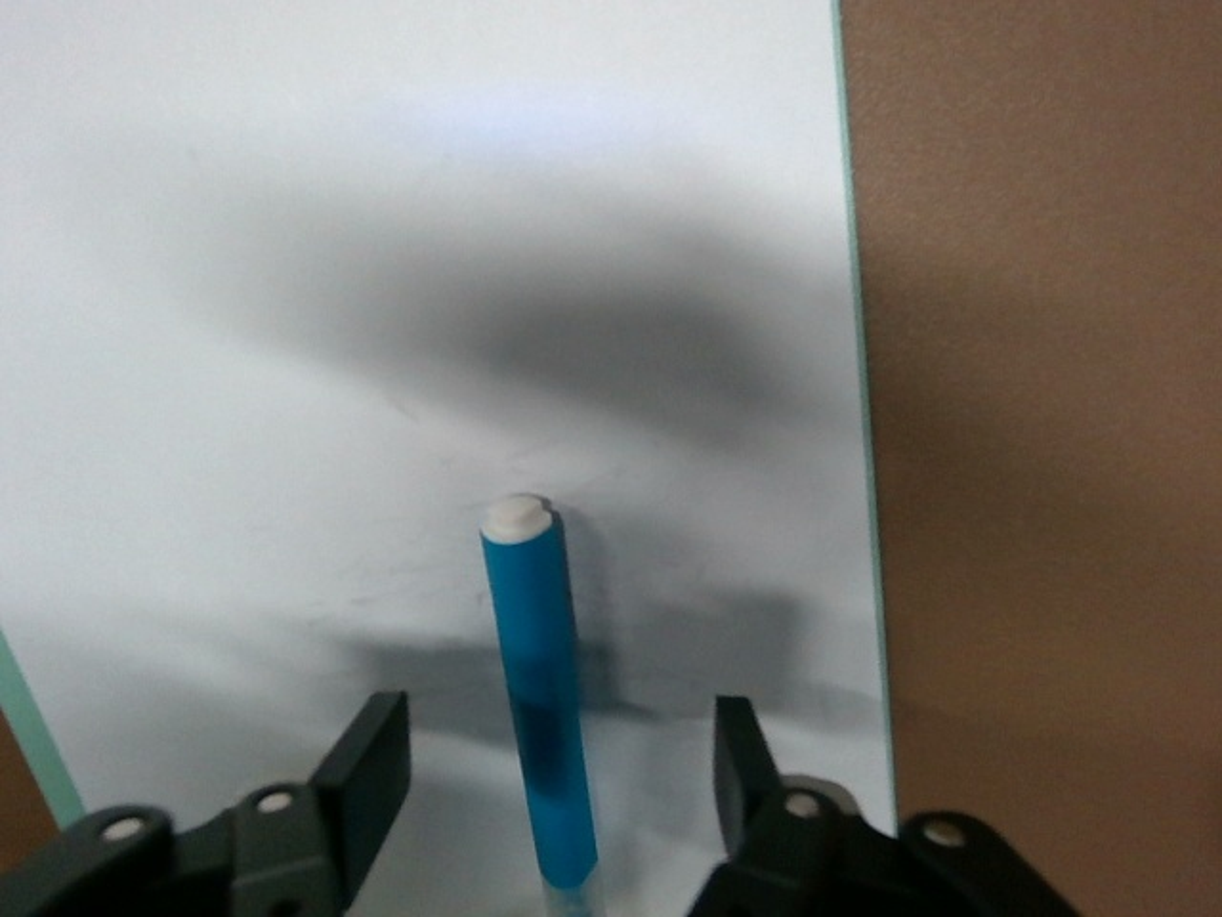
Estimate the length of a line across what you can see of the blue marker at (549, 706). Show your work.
True size ≈ 1.6 cm
Opposite edges: (513, 712), (581, 701)
Apparent size = √((581 − 513)² + (712 − 701)²) = 69 px
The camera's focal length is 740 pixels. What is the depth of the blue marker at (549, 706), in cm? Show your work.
Distance = focal length × true size / apparent size = 740 × 1.6 / 69 = 17.2 cm
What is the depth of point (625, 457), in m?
0.161
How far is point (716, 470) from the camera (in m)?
0.161
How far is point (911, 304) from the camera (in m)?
0.150
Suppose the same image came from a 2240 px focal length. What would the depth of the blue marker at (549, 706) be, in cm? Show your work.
Distance = focal length × true size / apparent size = 2240 × 1.6 / 69 = 51.9 cm
